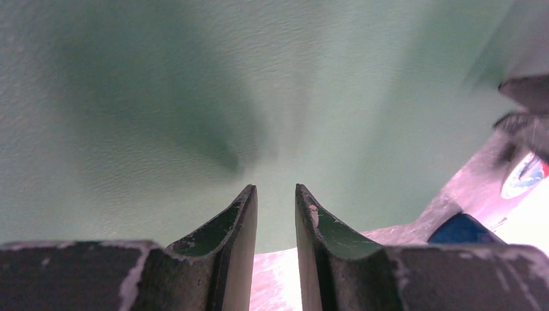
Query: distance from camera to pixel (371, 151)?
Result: 20.1 cm
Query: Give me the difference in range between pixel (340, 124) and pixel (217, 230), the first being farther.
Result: 8.1 cm
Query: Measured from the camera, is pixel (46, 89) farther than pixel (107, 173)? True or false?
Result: False
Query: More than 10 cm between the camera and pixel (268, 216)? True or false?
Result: True
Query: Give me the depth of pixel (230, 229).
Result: 8.8 cm
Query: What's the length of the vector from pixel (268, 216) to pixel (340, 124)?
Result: 8.0 cm
